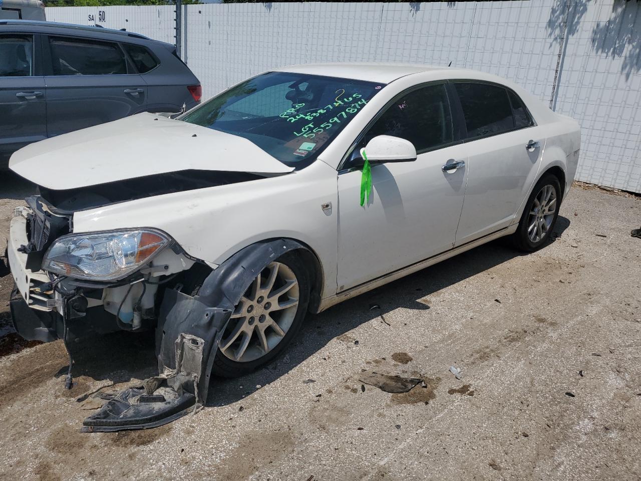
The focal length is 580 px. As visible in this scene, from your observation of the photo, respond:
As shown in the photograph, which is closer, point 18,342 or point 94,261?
point 94,261

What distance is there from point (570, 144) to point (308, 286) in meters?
3.39

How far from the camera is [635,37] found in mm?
7477

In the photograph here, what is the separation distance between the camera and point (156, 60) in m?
7.22

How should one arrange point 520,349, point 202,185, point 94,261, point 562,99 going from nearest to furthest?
point 94,261 → point 202,185 → point 520,349 → point 562,99

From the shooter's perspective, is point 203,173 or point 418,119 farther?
point 418,119

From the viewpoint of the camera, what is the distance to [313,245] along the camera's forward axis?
343 cm

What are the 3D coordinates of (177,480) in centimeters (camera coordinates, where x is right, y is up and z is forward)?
(-64, -107, 260)

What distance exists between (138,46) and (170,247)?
16.7 feet

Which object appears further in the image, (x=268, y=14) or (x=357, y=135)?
(x=268, y=14)

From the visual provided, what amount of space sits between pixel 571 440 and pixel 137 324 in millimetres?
2356

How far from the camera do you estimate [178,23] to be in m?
13.6

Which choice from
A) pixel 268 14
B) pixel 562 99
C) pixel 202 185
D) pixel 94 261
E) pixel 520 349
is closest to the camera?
pixel 94 261

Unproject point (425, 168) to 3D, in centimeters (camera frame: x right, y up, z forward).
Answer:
(73, 50, 404)

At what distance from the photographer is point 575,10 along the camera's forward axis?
8.02m

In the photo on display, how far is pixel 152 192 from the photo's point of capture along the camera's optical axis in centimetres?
322

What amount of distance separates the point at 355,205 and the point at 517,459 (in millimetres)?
1671

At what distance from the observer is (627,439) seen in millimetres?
3066

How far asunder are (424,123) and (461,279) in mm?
1520

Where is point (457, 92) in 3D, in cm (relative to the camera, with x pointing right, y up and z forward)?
(105, 113, 445)

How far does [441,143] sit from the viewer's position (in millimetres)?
4242

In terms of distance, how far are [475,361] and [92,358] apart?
2374 millimetres

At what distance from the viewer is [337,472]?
2.71m
